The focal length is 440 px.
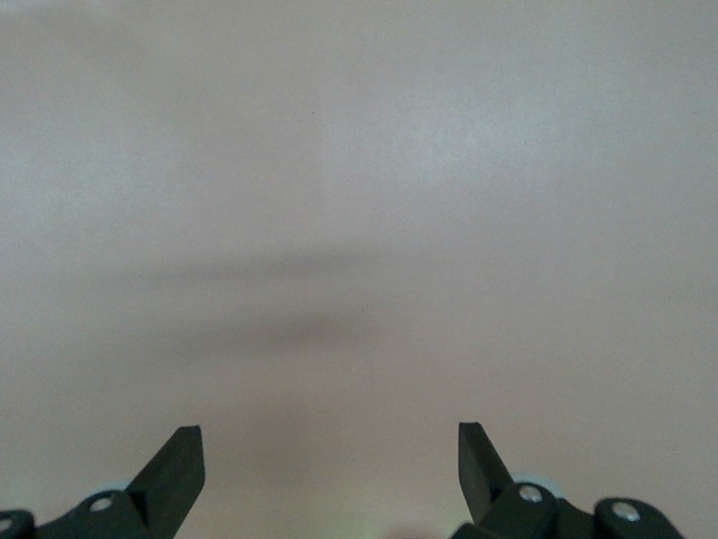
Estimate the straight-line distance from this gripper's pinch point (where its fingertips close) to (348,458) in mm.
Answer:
566

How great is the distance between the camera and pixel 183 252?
0.63 metres

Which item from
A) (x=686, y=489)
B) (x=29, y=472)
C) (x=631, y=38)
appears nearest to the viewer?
(x=631, y=38)

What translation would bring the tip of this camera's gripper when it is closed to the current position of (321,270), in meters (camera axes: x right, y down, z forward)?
(-0.047, -0.062, 0.463)

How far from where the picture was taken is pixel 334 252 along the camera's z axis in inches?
24.45

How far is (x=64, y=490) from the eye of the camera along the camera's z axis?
716mm

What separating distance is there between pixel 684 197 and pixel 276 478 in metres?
0.73

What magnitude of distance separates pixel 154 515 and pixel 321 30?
59.3 cm

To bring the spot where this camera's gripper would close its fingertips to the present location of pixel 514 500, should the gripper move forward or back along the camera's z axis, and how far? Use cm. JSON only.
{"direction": "back", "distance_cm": 6.0}

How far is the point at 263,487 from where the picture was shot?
2.282 feet

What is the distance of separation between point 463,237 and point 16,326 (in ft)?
2.29

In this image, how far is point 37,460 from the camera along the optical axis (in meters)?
0.71

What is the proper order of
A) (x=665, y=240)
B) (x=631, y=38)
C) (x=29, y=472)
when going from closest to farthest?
(x=631, y=38) < (x=665, y=240) < (x=29, y=472)

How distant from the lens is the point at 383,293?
0.63 meters

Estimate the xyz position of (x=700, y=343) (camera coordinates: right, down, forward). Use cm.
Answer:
(48.4, 10.2, 61.4)

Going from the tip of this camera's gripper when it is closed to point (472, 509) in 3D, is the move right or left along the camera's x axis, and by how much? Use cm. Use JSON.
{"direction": "right", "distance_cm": 4.5}

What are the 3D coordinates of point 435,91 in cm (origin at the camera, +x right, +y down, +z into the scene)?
(9.9, -23.9, 57.4)

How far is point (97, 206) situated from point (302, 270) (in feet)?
1.03

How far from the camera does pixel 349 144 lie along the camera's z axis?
1.945 ft

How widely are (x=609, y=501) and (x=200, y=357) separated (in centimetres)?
64.4

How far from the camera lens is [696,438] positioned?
63.9cm

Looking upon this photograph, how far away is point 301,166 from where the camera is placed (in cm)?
60.2

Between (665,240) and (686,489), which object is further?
(686,489)

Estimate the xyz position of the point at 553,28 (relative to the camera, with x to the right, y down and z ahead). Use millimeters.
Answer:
(247, -311, 552)

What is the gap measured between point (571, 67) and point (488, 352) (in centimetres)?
39.9

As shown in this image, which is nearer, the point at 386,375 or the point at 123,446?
the point at 386,375
